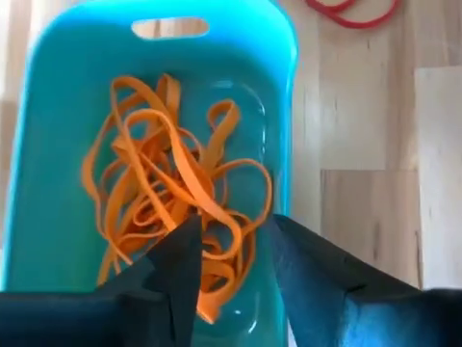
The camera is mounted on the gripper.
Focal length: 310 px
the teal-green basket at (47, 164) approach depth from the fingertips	27 mm
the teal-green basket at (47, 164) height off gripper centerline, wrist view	16 mm up
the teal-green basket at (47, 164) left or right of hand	left
